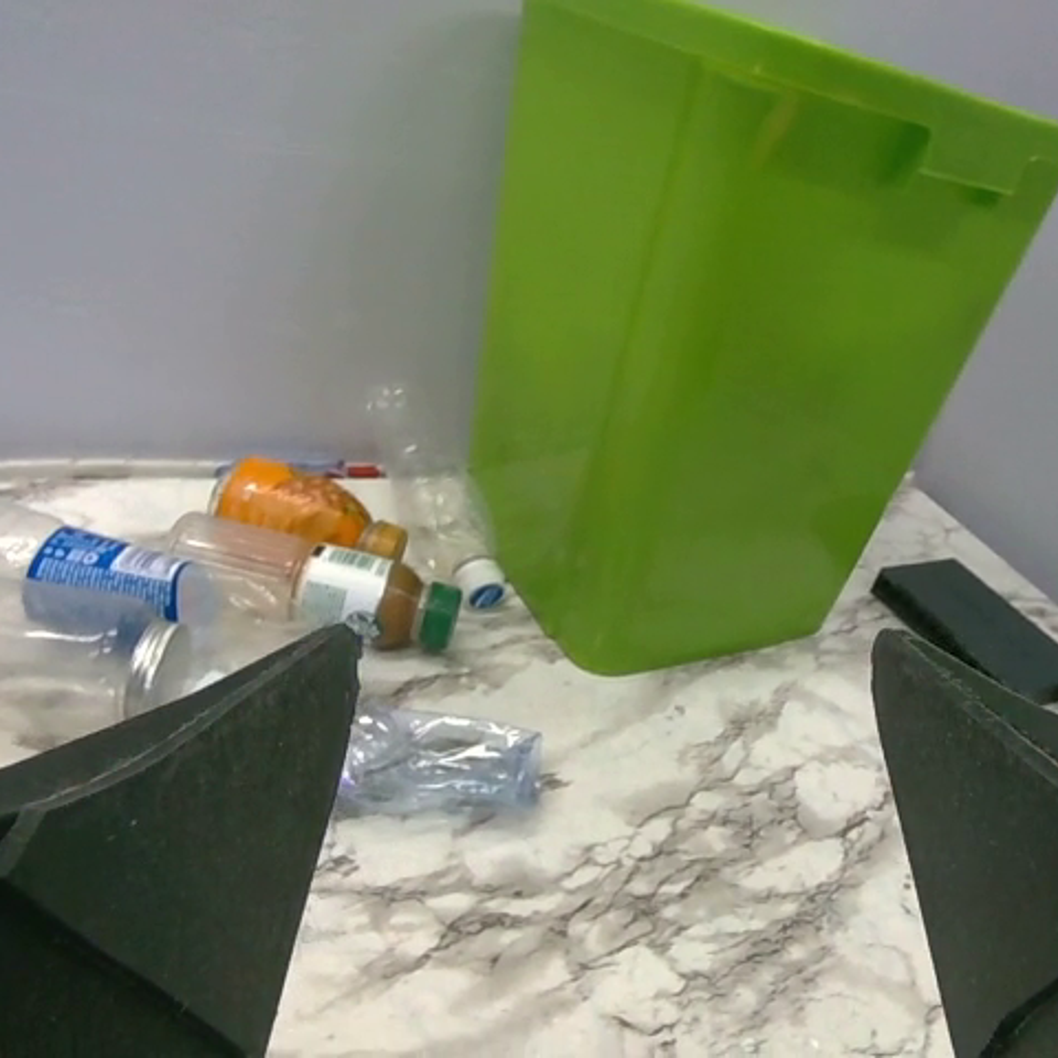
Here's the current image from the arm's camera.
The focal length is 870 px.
> Give me a length estimate for the orange bottle.
A: 11.7 cm
B: 3.0 cm
C: 1.5 cm
D: 5.9 cm
A: 11.7 cm
> From where this photo was taken, how far away is the orange bottle?
A: 53.9 cm
B: 102.8 cm
C: 28.2 cm
A: 53.9 cm
> Estimate how far from the lens the bin is.
A: 70.0 cm
B: 40.9 cm
C: 23.9 cm
B: 40.9 cm
